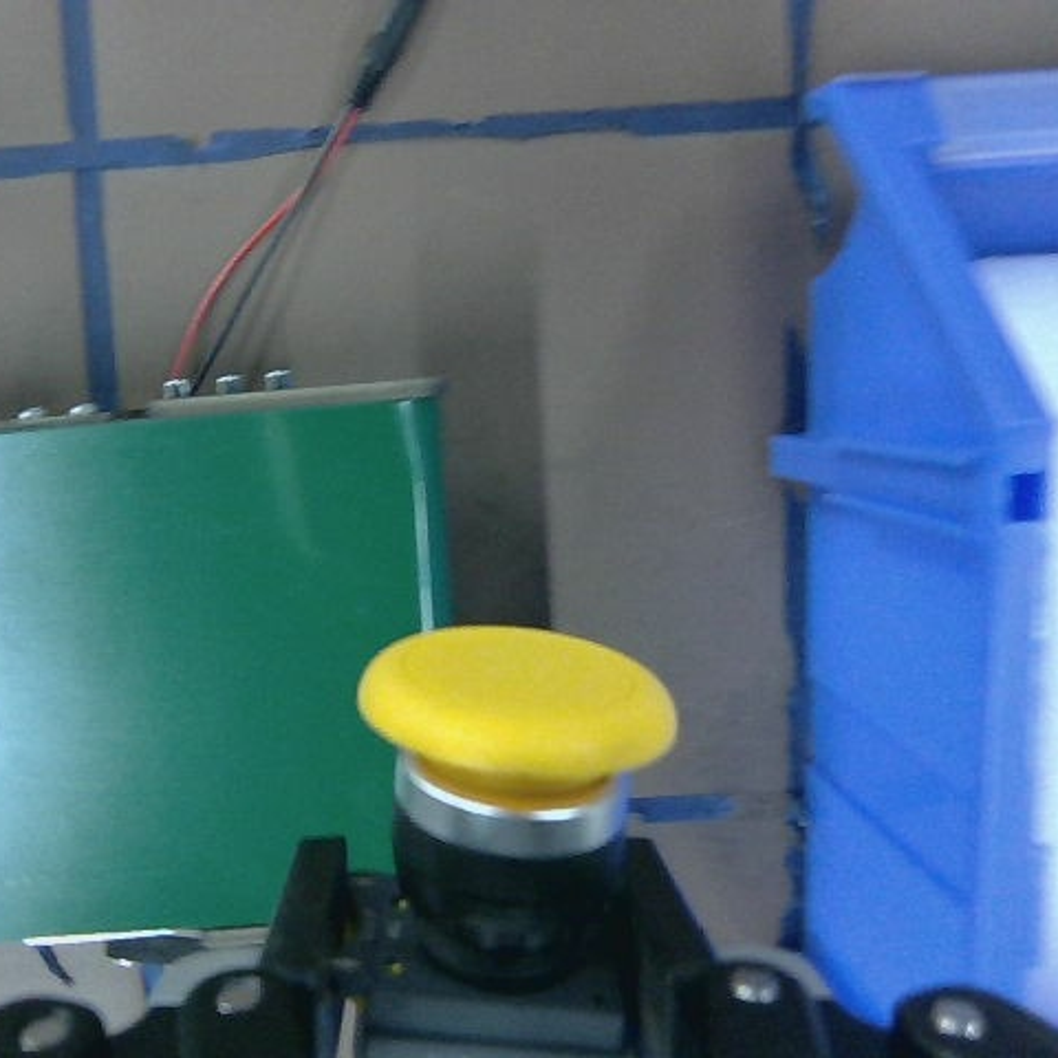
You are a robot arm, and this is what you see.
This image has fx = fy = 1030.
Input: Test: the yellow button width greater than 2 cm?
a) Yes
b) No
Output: a)
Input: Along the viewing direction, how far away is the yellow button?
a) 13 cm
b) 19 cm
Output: a)
